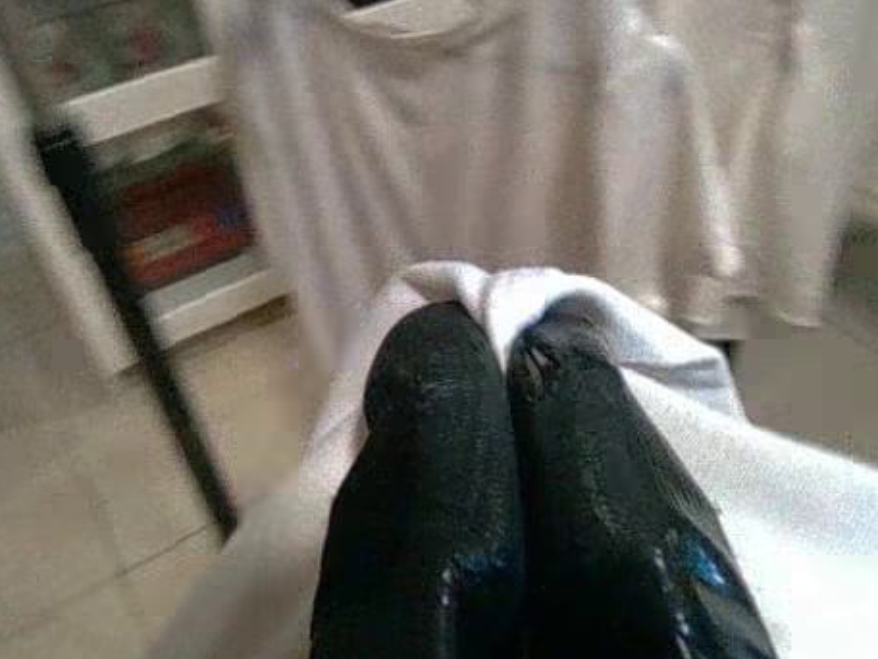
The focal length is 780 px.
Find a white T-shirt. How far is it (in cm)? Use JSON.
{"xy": [534, 131], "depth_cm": 49.2}
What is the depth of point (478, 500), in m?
0.06
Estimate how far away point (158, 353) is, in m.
0.49
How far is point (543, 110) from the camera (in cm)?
48.2
